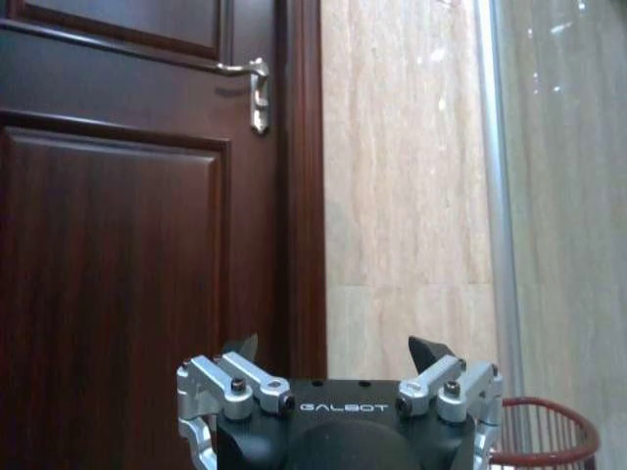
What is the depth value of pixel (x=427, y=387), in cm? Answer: 12.9
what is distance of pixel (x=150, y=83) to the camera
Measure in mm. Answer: 678
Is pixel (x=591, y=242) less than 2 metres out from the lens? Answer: yes
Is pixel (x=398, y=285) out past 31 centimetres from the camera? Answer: yes
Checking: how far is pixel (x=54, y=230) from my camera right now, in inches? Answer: 23.4
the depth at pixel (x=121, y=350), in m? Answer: 0.614
